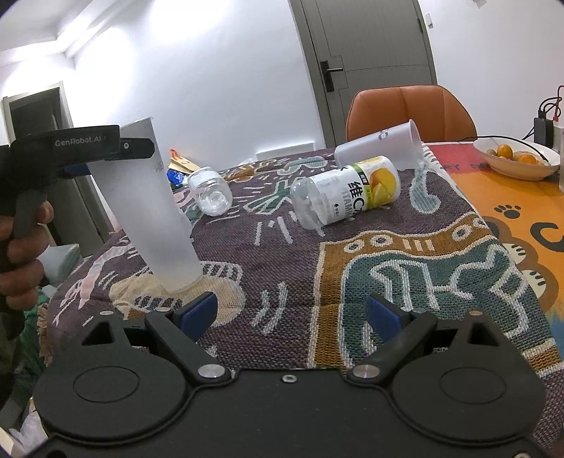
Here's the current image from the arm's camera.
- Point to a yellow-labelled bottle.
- [349, 190]
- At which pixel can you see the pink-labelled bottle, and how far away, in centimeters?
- no pink-labelled bottle in view
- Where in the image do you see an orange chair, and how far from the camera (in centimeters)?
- [409, 109], 79 centimetres
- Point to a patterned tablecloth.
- [388, 268]
